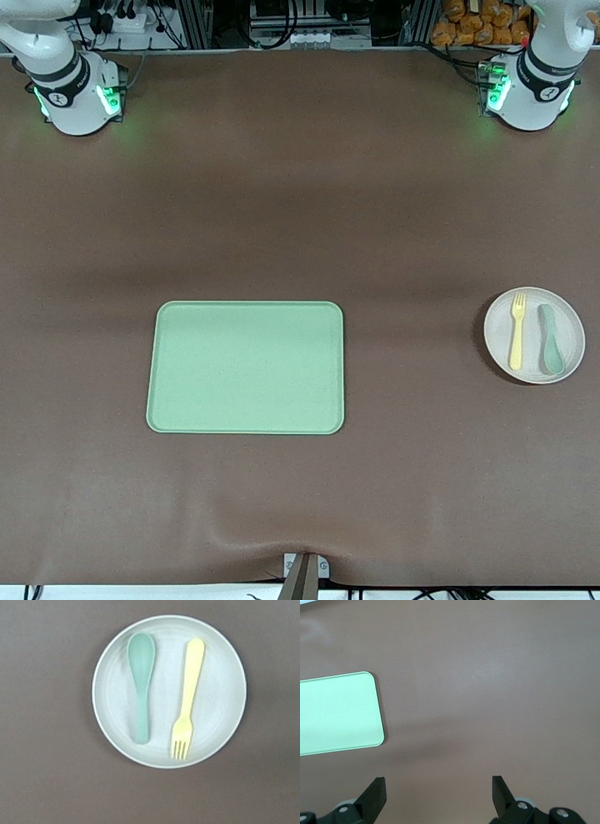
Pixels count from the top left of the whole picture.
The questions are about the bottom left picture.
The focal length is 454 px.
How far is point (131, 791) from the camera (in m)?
0.638
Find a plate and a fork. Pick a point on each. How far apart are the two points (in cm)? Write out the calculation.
Plate: at (220, 699), depth ≈ 60.9 cm
Fork: at (187, 696), depth ≈ 60.3 cm
Offset across the image ≈ 4.5 cm
Depth offset = 60.9 − 60.3 = 0.6 cm
Total distance = √(offset across the image² + depth offset²) = √(4.5² + 0.6²) = 4.5 cm
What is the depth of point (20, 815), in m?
0.647
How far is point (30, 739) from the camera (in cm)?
62.7
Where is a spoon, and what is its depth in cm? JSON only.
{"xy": [139, 685], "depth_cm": 59.6}
